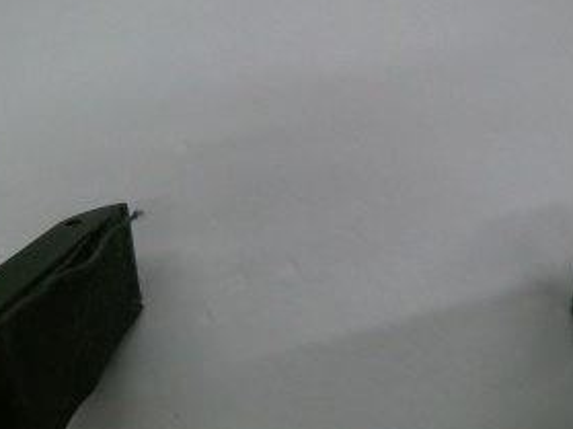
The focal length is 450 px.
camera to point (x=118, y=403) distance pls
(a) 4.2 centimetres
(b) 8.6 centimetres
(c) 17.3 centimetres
b
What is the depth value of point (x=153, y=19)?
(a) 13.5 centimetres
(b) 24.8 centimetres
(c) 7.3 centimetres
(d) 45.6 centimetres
a
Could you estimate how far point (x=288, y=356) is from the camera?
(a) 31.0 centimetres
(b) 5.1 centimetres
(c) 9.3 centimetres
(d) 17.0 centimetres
c
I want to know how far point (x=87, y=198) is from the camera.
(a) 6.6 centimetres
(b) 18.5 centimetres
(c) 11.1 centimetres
c
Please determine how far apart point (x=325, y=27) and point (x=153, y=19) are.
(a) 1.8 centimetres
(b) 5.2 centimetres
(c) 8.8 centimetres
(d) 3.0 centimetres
b
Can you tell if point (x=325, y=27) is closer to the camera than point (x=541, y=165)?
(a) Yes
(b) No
b
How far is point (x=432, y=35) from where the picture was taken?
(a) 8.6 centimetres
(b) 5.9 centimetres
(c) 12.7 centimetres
c
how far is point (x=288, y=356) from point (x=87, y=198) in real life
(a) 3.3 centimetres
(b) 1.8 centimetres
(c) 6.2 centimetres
c
